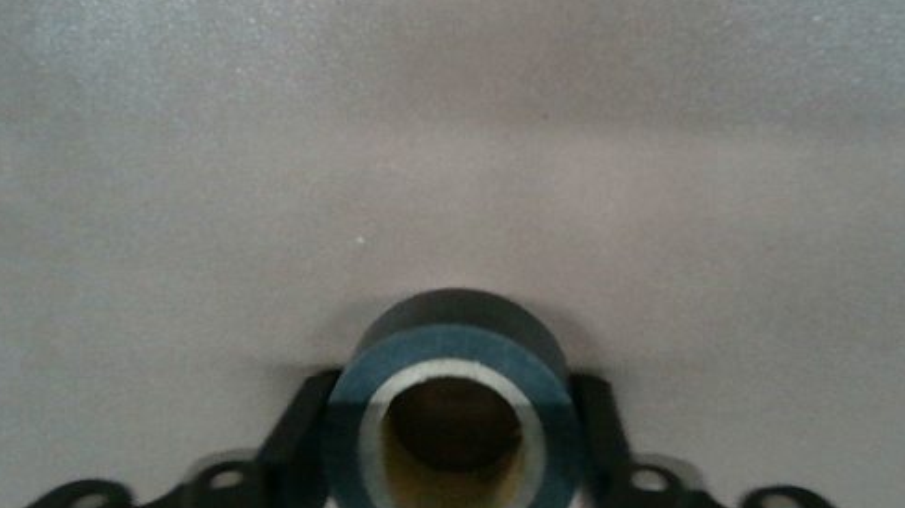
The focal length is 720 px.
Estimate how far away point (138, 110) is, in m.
0.14
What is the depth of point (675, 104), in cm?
13.8
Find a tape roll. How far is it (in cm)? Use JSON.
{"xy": [451, 464], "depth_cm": 15.7}
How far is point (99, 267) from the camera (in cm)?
14.8
